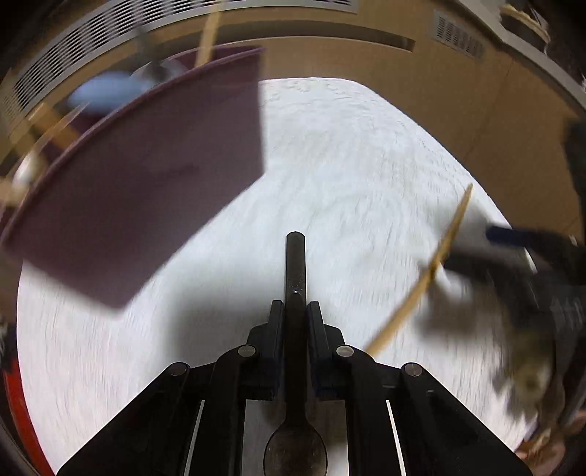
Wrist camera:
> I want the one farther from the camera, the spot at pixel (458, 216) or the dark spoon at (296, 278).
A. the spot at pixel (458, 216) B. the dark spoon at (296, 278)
A.
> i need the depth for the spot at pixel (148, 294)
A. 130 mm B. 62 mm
A.
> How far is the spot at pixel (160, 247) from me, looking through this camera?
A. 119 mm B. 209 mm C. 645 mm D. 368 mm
A.
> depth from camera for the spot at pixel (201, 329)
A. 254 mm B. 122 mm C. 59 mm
B.
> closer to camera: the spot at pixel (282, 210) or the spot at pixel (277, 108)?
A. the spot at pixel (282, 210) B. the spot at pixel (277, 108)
A.
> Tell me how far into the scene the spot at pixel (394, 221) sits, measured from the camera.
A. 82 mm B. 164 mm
B.
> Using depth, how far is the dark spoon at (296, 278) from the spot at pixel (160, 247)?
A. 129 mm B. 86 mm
B.
